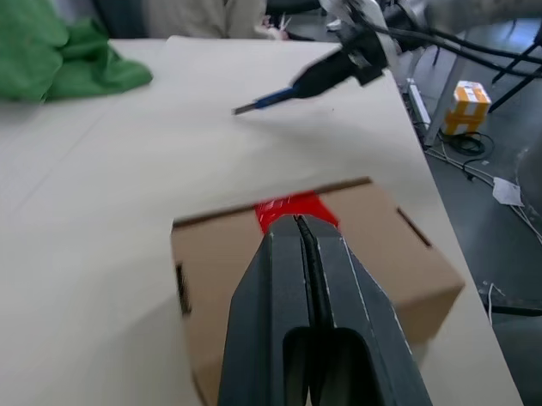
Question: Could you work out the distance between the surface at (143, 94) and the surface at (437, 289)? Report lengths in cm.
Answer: 46.3 centimetres.

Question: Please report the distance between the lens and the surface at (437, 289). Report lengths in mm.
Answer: 173 millimetres.

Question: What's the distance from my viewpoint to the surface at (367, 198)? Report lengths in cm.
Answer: 22.6 centimetres.

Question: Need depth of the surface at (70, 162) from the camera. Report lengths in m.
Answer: 0.367 metres.

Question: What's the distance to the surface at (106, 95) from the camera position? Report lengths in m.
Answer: 0.489 metres.

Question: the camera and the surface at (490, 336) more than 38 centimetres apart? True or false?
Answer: False.

